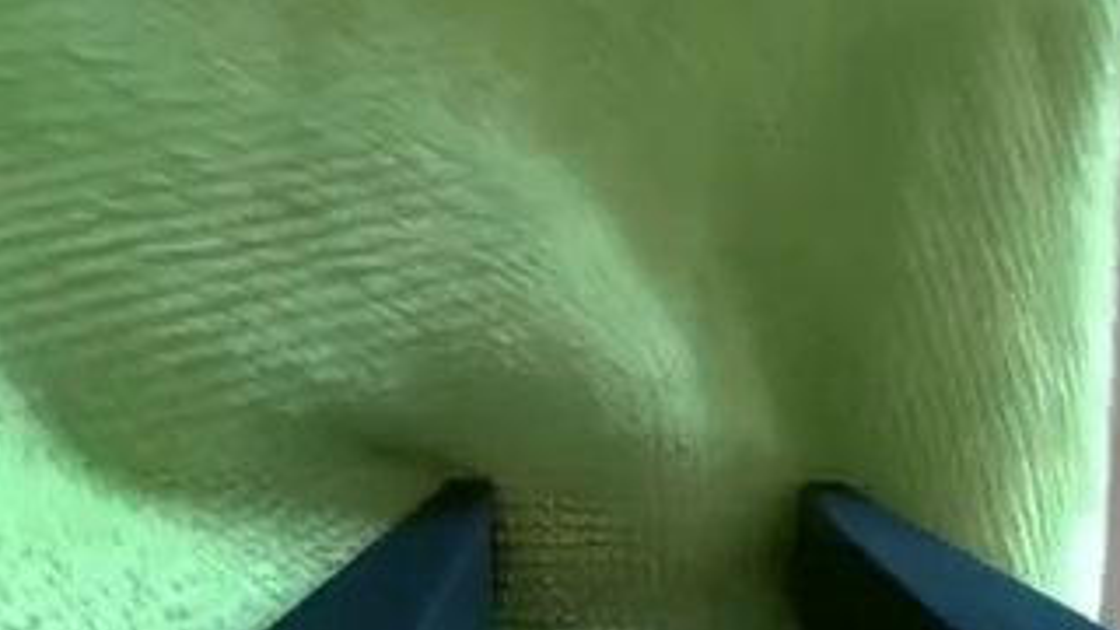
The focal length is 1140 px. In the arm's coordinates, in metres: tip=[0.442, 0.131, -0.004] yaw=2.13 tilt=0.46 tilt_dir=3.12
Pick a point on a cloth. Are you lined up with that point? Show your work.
Cloth: pixel (631, 547)
Where the gripper would land: (655, 532)
Offset right in the picture ≈ -0.004 m
Offset up in the picture ≈ -0.001 m
Picture right, in the arm's axes = (cos(yaw), sin(yaw)) = (cos(2.13), sin(2.13)) = (-0.531, 0.848)
Picture up, in the arm's axes = (-sin(yaw), cos(yaw)) = (-0.848, -0.531)
Move = offset right × picture right + offset up × picture up = -0.004 × (-0.531, 0.848) + (-0.001) × (-0.848, -0.531) = (0.003, -0.003) m
New position = tip + move = (0.442, 0.131) + (0.003, -0.003) = (0.445, 0.128) m
Distance to move = √(0.003² + (-0.003)²) = 0.004 m
Lined up (within 0.02 m)? 0.004 < 0.02, so yes
